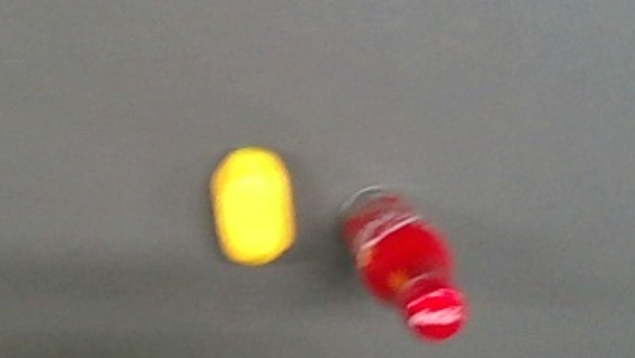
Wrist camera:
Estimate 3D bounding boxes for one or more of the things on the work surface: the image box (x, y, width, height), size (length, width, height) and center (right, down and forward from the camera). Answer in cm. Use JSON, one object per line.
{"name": "red bottle", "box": [343, 189, 125, 152], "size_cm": [4.3, 4.0, 18.5], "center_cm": [4.2, 3.6, 44.8]}
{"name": "yellow block", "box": [210, 146, 86, 120], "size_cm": [7.6, 5.2, 4.6], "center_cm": [-4.4, 1.6, 50.6]}

